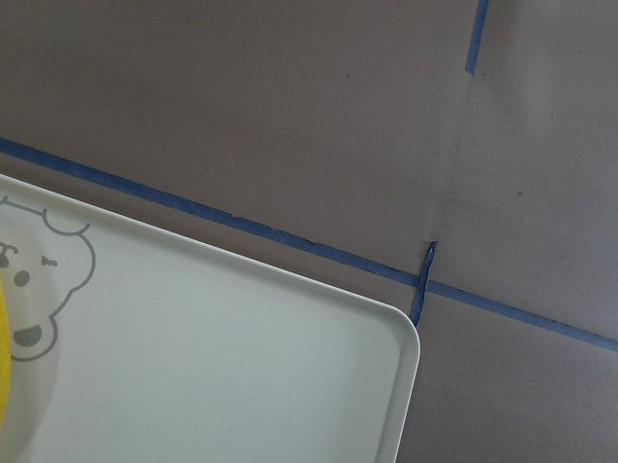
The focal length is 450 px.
How far from the camera would you say the spot at (606, 394) is? No need to be exact. Reply in plain English.
42 cm.
What distance is there between the spot at (561, 130) and the spot at (330, 159)? No need to be exact. Reply in plain English.
It's about 25 cm.
camera to the spot at (588, 83) distance pls
No need to be exact. Reply in plain English.
The spot at (588, 83) sits about 47 cm away.
Checking: how far is the spot at (199, 218) from the spot at (506, 328)? No need to be exact. Reply in plain English.
28 cm
Find the distance between the spot at (330, 159) and the camera. No need to be exact. Reply in plain English.
About 38 cm.
which one closer to camera, the spot at (19, 175) or the spot at (506, 328)? Reply in plain English.
The spot at (19, 175) is in front.
